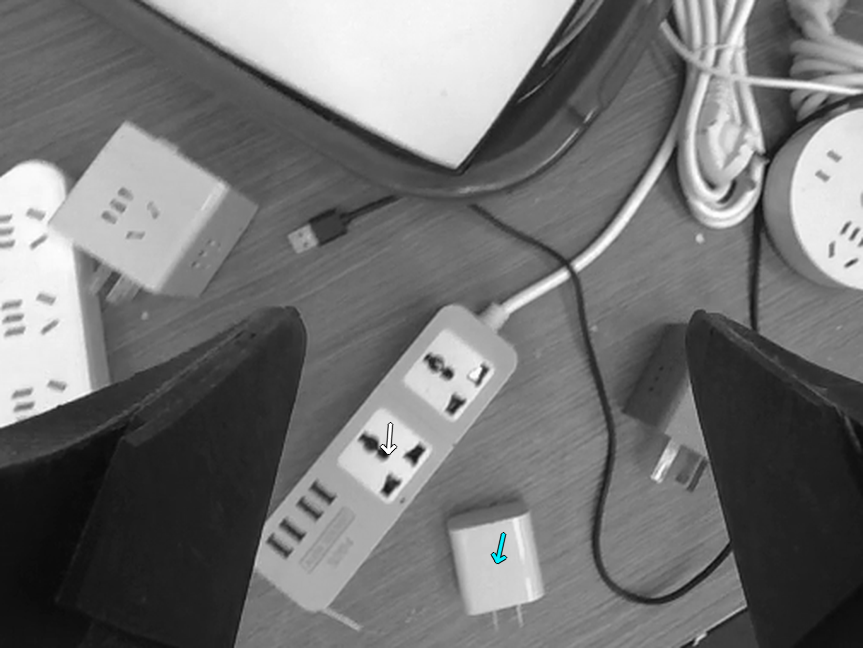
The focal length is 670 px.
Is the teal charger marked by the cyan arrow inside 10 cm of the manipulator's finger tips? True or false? False
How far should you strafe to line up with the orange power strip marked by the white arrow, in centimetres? 5.5 cm left
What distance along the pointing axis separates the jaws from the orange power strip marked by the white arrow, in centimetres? About 4.8 cm
